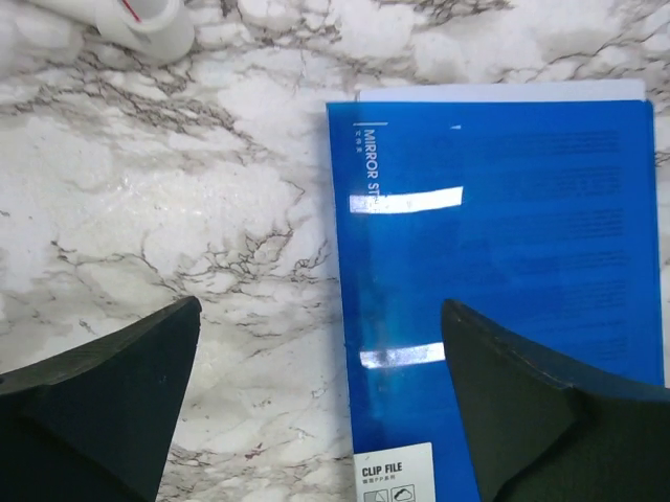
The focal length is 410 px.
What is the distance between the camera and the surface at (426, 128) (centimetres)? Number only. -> 27.2
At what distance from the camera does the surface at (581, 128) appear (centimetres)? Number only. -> 28.9
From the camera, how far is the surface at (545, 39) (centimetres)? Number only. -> 28.4
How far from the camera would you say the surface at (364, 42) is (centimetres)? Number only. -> 26.9
